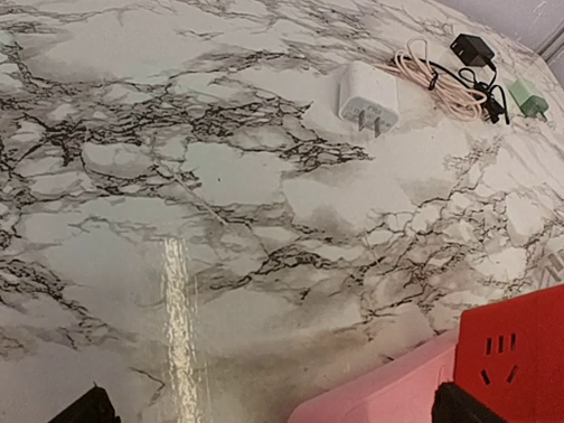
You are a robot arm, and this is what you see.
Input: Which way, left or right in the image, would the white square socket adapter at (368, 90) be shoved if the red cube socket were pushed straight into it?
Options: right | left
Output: left
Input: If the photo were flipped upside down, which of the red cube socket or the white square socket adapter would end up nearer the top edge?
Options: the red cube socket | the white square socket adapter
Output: the red cube socket
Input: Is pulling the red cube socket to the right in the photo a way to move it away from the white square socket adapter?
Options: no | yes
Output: yes
